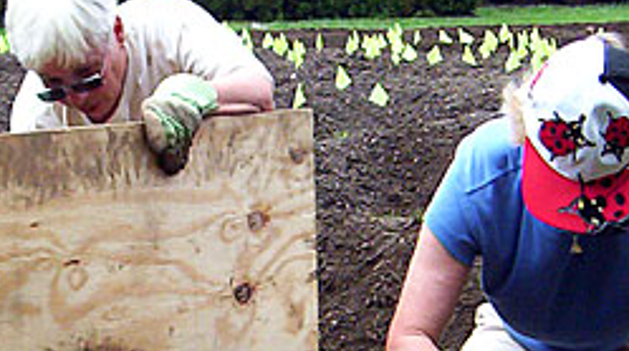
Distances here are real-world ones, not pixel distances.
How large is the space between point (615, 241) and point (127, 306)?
1.07 meters

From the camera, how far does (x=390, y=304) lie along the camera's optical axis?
15.9 ft

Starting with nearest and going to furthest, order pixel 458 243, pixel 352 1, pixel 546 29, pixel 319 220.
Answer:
pixel 458 243 → pixel 319 220 → pixel 546 29 → pixel 352 1

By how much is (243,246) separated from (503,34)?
888cm

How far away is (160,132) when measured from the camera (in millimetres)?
3030

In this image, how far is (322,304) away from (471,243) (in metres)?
2.23

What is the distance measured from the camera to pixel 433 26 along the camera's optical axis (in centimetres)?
1683

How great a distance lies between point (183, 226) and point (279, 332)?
487 millimetres

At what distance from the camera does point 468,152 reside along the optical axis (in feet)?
9.25

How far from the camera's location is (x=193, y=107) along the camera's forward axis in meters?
3.09

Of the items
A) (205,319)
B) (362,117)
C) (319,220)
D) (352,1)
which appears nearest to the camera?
(205,319)

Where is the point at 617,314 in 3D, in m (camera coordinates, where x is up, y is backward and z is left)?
(-0.29, -2.99, -0.63)

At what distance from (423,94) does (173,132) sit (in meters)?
5.95

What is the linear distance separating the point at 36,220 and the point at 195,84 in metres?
0.51

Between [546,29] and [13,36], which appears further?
[546,29]

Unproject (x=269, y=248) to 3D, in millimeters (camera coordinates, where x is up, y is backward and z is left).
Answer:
(-178, -3475, 111)

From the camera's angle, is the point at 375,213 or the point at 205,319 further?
the point at 375,213

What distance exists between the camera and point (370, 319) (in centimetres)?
480

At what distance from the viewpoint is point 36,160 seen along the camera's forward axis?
2892mm

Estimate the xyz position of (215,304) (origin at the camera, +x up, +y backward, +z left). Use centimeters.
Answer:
(-30, -336, 23)

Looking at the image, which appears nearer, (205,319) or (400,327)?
(400,327)

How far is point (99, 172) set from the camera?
3.02 metres

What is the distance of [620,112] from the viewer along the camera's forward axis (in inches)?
95.9
